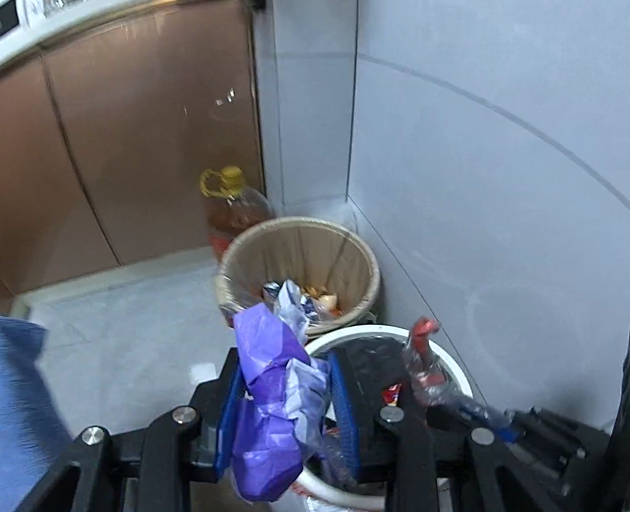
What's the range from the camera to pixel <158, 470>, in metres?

About 0.047 metres from the camera.

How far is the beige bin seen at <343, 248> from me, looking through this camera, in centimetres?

Looks like 60.8 centimetres.

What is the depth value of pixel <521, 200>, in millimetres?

Its depth is about 245 millimetres.

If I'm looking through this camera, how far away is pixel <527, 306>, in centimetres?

I'd estimate 25.8 centimetres.

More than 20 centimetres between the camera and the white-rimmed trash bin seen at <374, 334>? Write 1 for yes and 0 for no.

1

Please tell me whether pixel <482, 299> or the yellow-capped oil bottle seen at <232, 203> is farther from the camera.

The farther one is the yellow-capped oil bottle seen at <232, 203>.

